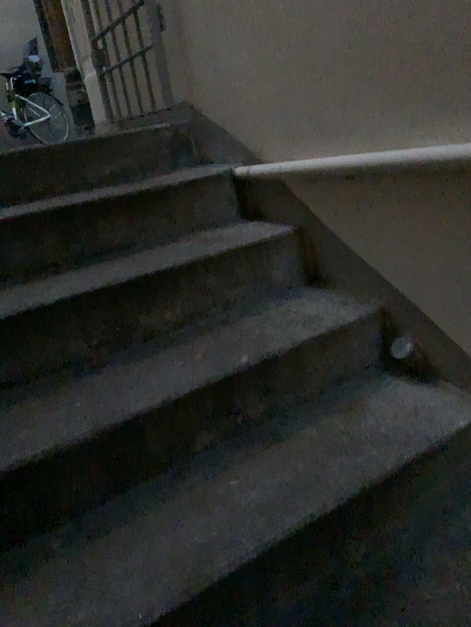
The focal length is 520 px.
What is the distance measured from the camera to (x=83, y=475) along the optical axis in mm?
1048

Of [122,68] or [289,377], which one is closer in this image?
[289,377]

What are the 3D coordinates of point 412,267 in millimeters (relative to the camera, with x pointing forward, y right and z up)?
(1271, 434, 97)

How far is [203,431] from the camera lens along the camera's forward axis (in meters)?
1.18

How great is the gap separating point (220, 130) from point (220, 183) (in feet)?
0.74

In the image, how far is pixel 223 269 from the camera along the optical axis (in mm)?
1486

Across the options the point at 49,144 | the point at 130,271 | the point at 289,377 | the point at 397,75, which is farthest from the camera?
the point at 49,144

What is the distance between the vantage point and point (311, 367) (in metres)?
1.30

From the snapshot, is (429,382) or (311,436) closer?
(311,436)

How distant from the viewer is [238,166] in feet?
5.59

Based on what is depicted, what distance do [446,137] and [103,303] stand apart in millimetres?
876

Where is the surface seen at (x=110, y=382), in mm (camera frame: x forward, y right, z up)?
(1195, -284, -173)

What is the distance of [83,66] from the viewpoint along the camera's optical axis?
284 centimetres

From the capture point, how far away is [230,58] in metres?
1.66

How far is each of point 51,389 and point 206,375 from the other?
0.37 metres

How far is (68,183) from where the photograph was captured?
1.82 metres

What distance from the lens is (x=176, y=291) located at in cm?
142

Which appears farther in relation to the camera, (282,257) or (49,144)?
(49,144)

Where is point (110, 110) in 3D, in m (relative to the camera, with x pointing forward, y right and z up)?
(2.64, -0.63, 1.00)

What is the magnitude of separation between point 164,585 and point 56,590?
0.19 m

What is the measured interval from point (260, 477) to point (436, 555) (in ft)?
1.28

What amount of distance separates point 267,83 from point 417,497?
1178mm

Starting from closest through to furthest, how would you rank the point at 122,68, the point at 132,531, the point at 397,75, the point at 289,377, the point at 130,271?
the point at 132,531, the point at 397,75, the point at 289,377, the point at 130,271, the point at 122,68
